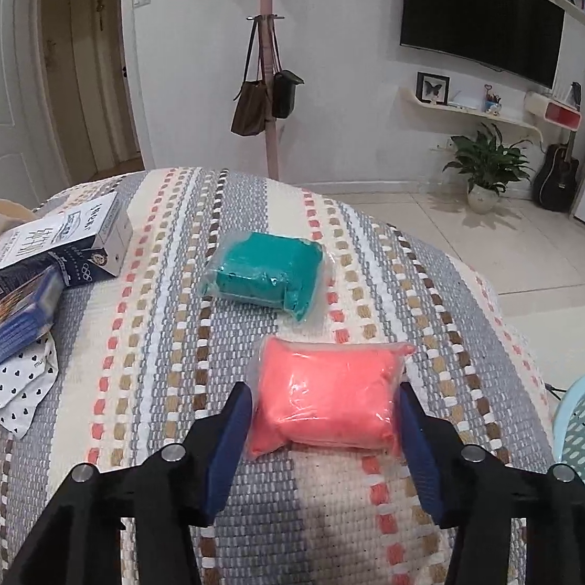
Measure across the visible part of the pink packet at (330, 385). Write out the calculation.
Actual size ≈ 4.0 cm
Edges: (327, 448), (333, 343)
Apparent size = √((333 − 327)² + (448 − 343)²) = 105 px
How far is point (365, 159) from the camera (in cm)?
164.0
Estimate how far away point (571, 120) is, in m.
1.355
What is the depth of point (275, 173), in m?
1.425
